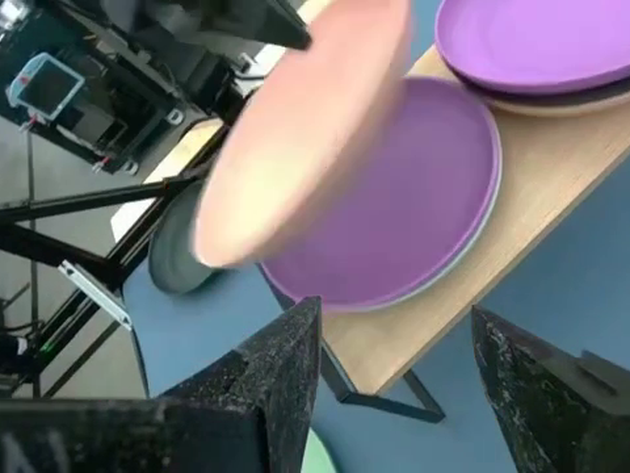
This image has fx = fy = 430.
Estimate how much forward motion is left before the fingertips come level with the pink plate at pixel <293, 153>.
To be level with the pink plate at pixel <293, 153>, the gripper must still advance 18.4 centimetres.
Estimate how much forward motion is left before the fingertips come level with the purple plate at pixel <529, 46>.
To be level with the purple plate at pixel <529, 46>, the gripper must still advance 23.6 centimetres.
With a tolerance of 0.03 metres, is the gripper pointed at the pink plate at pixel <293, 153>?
No.
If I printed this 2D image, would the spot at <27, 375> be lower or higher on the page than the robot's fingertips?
The spot at <27, 375> is lower in the 2D image.
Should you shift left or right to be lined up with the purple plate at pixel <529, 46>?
Horizontally, the purple plate at pixel <529, 46> is offset from the gripper to the right.
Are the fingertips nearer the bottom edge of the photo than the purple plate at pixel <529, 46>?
Yes.
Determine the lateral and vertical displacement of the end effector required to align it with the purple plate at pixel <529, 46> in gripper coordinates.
Aligning the claw with the purple plate at pixel <529, 46> in the tool frame takes 11.8 centimetres to the right and 7.8 centimetres up.
